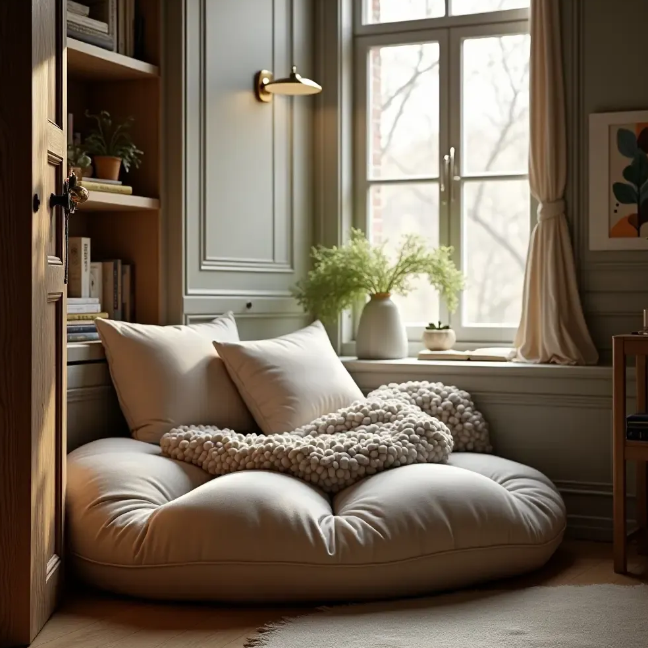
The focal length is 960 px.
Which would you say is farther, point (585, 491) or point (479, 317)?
point (479, 317)

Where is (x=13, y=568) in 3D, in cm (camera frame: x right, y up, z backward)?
(-79, -62, -244)

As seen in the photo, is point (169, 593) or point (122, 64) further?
point (122, 64)

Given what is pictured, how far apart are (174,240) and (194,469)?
98cm

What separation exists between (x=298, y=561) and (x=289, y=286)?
185cm

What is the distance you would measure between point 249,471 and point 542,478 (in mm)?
1116

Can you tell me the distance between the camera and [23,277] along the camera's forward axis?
245cm

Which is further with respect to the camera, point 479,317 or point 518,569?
point 479,317

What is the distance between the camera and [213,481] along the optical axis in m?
2.95

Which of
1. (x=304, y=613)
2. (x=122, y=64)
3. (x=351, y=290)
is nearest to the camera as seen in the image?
(x=304, y=613)

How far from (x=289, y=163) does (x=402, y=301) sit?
841mm

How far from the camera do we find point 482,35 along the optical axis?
4.35 m

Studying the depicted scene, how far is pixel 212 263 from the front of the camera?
3899 mm

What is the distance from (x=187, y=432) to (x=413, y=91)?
2.11 metres

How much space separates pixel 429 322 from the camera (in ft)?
14.8

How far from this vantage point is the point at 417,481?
299 cm

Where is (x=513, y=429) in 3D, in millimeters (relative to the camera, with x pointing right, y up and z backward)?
(758, -421, -3835)

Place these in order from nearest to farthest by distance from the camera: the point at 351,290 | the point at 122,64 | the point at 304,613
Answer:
the point at 304,613
the point at 122,64
the point at 351,290

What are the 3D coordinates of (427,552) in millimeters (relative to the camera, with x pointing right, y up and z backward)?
(305, -672, -2820)

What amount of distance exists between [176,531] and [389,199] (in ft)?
7.60

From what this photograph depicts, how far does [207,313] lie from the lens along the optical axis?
12.7 feet

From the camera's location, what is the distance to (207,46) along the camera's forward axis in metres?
3.84

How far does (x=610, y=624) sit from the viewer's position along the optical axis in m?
2.59
